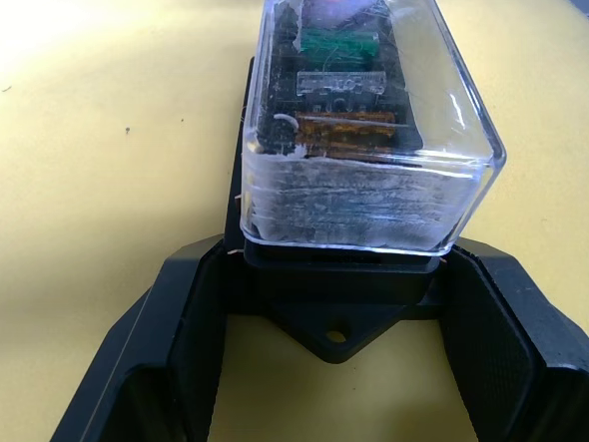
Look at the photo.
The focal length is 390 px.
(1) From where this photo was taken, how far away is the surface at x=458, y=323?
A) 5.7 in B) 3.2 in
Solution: B
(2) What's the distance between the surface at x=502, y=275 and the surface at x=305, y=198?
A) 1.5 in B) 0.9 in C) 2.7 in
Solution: A
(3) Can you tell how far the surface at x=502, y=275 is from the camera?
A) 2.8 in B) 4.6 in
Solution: A
